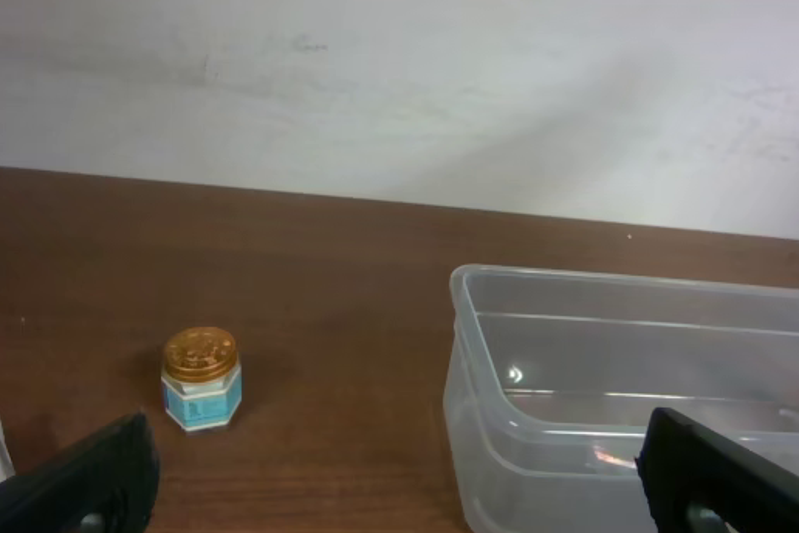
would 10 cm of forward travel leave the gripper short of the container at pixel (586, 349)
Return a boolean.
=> True
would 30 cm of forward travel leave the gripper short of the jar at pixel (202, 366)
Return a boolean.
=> False
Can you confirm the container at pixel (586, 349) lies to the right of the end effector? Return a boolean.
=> True
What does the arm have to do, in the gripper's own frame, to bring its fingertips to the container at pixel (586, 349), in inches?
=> Go 5.0 in right, 5.4 in down and 8.5 in forward.
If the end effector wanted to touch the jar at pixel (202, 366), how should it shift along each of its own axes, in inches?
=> The hand-frame displacement from the fingertips to the jar at pixel (202, 366) is 4.4 in left, 4.0 in down and 5.9 in forward.
